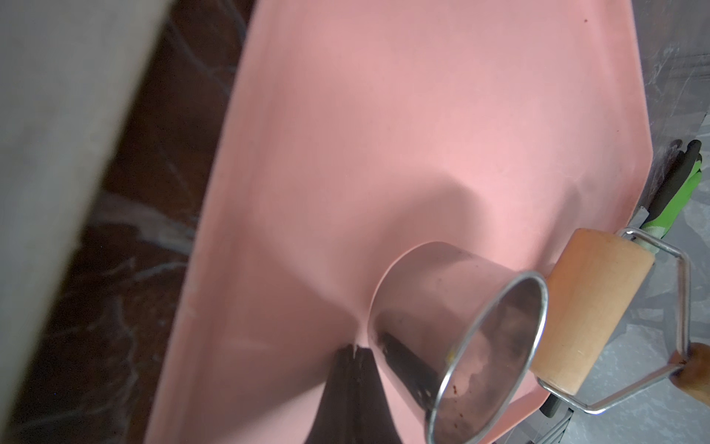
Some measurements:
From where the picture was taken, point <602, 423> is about 53.9cm away.
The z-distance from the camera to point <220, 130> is 5.6cm.
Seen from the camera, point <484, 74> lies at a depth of 9.2cm.
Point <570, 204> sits 18.3cm from the camera.
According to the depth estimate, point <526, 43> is 10.1cm from the camera.
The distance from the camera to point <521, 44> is 10.0cm.
